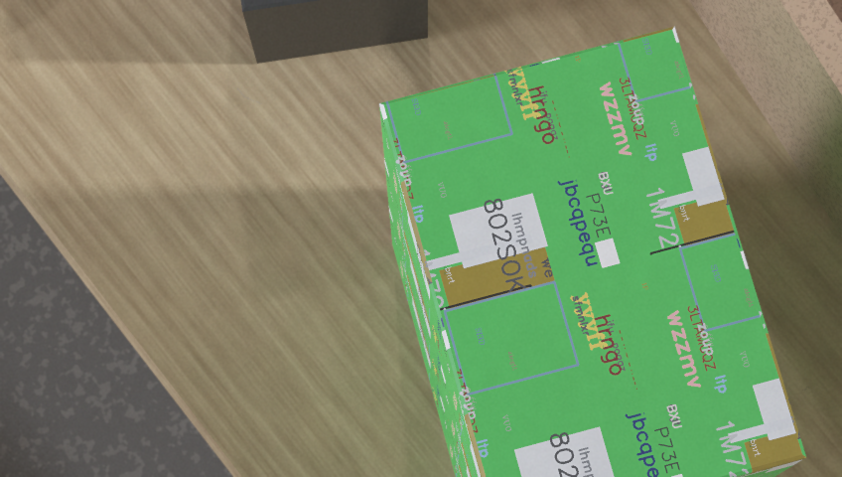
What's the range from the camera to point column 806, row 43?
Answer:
56.4 cm from the camera.
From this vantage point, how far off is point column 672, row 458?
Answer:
Around 45.9 cm.
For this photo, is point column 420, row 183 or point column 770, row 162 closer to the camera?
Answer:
Point column 420, row 183 is closer.
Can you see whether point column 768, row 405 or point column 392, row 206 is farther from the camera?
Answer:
It's point column 392, row 206.
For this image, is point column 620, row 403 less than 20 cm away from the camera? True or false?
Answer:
false
